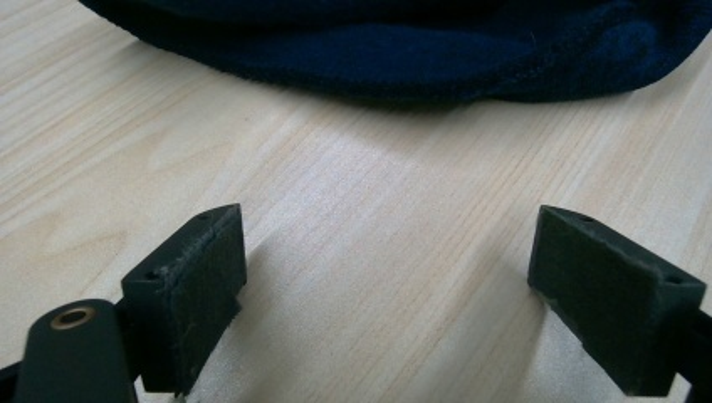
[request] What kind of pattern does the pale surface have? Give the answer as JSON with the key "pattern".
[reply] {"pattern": "wood grain"}
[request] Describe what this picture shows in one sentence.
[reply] Two dark gripper jaws are held open over a light wood-grain surface, with a piece of dark blue fabric lying at the top of the view.
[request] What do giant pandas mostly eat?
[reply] Giant pandas mostly eat bamboo.
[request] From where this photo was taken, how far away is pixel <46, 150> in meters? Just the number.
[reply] 0.122
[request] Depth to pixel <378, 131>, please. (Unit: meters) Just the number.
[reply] 0.127
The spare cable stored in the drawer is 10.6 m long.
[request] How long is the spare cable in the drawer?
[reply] The spare cable is 10.6 m long.
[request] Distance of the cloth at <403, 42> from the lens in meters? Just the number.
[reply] 0.124
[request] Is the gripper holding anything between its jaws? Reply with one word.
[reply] No
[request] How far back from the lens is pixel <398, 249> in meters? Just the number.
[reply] 0.108
